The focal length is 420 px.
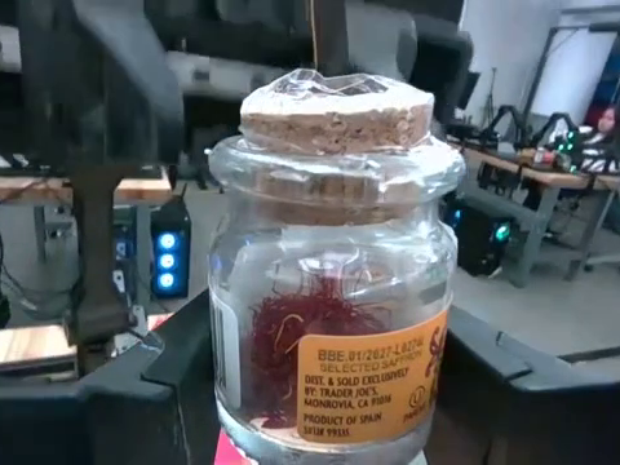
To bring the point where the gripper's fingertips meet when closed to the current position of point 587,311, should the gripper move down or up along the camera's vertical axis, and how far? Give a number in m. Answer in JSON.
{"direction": "down", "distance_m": 0.543}

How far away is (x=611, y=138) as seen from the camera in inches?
136.71

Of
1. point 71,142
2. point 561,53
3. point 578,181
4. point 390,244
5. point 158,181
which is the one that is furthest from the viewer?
point 561,53

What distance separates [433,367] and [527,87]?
193.97 inches

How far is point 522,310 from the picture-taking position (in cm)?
297.1

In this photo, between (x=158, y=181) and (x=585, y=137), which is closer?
(x=158, y=181)

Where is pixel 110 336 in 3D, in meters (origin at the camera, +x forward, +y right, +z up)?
(0.597, -0.293, -0.153)

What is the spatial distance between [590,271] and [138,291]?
3725mm

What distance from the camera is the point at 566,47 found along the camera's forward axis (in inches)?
157.46

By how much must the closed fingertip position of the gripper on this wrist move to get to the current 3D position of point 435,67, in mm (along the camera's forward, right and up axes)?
(62, 48, 84)

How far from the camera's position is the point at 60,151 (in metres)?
0.115

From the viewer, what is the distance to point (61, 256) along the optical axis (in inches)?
86.45

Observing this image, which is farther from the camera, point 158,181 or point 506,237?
point 506,237

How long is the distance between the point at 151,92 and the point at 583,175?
12.204 ft

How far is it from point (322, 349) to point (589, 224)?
4068mm

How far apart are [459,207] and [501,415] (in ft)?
11.744

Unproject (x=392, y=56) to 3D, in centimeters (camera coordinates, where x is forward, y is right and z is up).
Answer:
(13.0, 2.5, 5.4)

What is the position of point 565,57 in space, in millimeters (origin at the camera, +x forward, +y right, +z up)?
(4017, 2343, 1613)

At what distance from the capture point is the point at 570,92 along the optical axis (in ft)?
13.302

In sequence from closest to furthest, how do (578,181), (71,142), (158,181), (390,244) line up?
(390,244)
(71,142)
(158,181)
(578,181)

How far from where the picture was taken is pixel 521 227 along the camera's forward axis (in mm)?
3251

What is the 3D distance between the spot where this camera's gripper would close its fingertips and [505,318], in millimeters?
3059

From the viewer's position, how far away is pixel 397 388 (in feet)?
0.207

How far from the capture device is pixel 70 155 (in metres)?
0.115

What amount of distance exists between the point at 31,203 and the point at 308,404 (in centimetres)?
169.1

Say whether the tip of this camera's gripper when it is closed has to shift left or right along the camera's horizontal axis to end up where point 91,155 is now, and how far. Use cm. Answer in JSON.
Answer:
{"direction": "left", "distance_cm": 6.0}

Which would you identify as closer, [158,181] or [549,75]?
[158,181]
